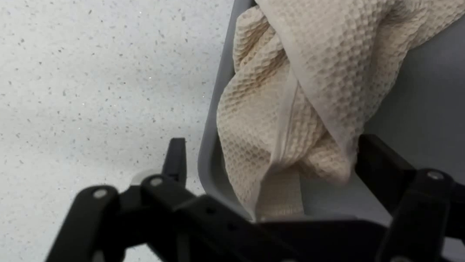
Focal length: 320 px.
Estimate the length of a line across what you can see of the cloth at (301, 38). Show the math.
Real span: about 9.9 cm
Edge pixels: (256, 5), (383, 99)
Span in the image = sqrt((383 - 256)^2 + (99 - 5)^2) = 158 px
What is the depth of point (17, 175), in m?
0.32
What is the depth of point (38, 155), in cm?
30.4
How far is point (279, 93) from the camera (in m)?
0.19
